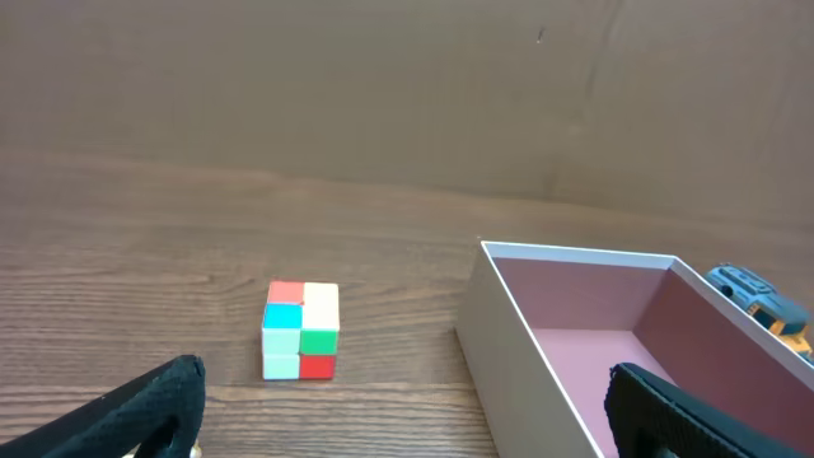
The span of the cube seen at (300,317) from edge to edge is 2 inches.
